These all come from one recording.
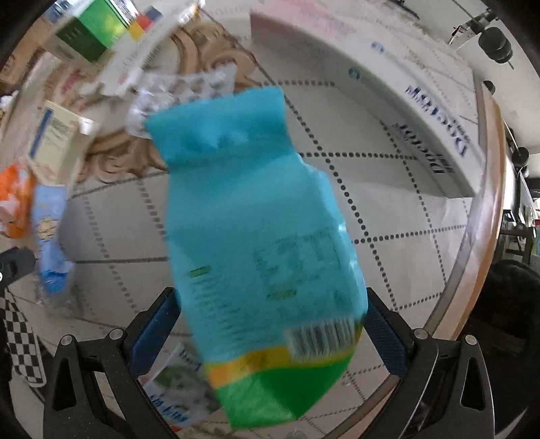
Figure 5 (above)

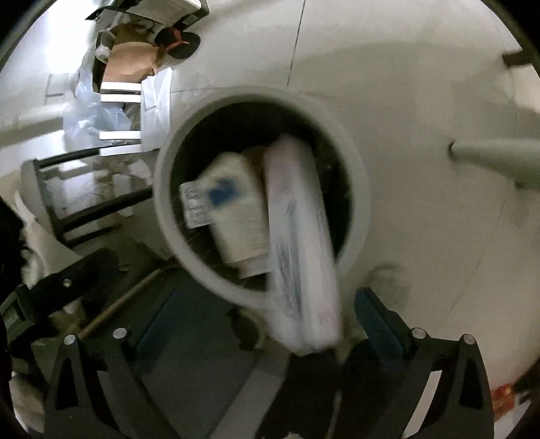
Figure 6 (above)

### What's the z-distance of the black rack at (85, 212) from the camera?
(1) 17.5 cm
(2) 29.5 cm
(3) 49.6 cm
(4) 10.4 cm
2

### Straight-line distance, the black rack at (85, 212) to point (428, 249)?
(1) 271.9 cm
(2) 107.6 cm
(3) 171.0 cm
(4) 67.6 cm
4

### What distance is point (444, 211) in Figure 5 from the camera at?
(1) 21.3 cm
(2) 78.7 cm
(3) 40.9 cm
1

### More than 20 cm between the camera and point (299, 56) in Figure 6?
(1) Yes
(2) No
1

